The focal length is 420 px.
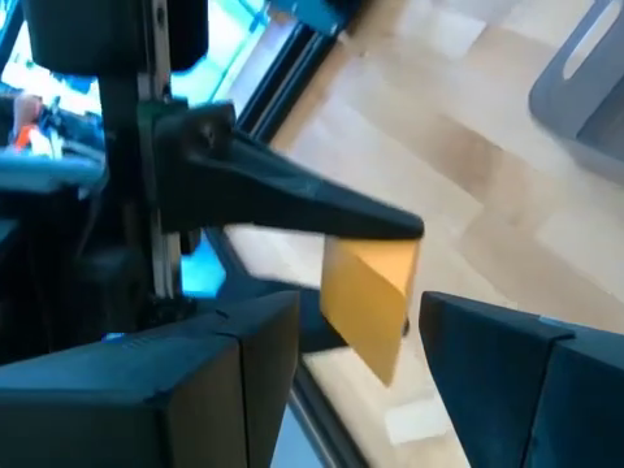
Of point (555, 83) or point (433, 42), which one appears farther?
point (433, 42)

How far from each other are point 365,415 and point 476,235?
0.198 meters

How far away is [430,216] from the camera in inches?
15.92

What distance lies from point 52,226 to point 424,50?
1.451ft

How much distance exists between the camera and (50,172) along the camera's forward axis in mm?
137

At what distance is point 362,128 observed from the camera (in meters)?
0.499

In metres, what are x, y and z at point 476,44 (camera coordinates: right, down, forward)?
(0.165, -0.190, 0.418)

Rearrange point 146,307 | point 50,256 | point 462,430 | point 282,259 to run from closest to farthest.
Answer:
1. point 462,430
2. point 50,256
3. point 146,307
4. point 282,259

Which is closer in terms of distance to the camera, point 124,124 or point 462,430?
point 462,430

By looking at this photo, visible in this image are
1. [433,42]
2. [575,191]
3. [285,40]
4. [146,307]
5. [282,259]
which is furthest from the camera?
[285,40]

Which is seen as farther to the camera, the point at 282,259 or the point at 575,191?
the point at 282,259

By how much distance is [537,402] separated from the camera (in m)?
0.063

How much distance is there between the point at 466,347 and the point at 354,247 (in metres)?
0.058

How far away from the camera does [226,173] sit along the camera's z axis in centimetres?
12.9

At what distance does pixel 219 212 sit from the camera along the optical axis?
0.134 meters

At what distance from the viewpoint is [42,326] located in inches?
4.64

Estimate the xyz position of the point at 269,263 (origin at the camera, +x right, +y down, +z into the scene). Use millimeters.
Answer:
(-55, 38, 553)

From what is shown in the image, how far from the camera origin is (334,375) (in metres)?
0.435

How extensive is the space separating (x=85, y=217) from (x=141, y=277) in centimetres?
2.6

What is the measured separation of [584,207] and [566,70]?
10.3 cm

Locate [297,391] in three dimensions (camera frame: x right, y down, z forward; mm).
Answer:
(-15, 167, 444)

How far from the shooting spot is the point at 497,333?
2.89 inches

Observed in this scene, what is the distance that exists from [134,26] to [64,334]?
0.300 ft
